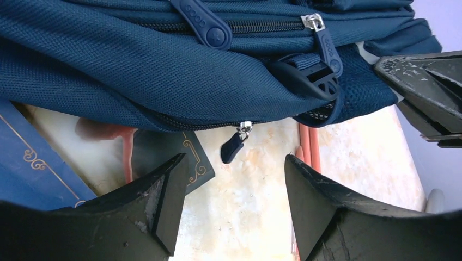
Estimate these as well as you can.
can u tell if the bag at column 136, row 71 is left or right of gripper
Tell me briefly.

Left for the bag at column 136, row 71.

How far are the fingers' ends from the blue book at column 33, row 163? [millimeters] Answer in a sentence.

It measures 115 mm.

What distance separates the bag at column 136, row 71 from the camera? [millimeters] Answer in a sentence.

That's 89 mm.

